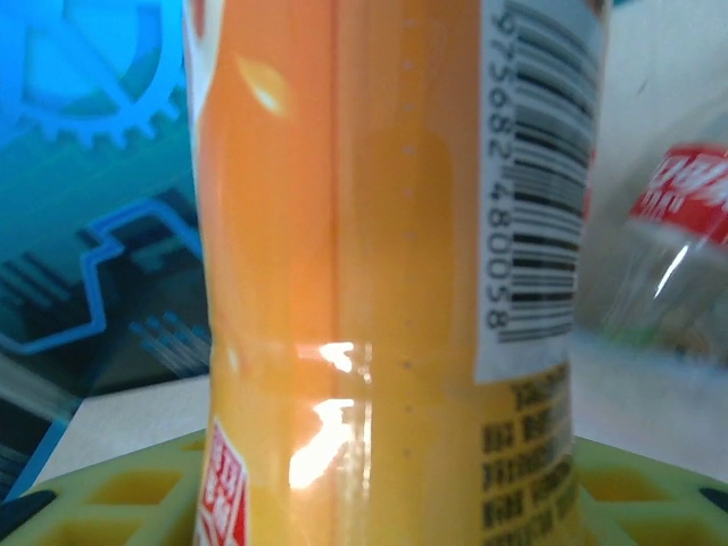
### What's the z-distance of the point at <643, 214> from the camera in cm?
25.0

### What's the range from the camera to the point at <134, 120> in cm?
41.7

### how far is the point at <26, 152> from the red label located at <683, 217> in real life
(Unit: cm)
57.5

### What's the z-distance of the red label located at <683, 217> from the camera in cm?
23.0

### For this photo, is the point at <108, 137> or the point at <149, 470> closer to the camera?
point at <149, 470>

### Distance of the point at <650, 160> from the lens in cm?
31.1

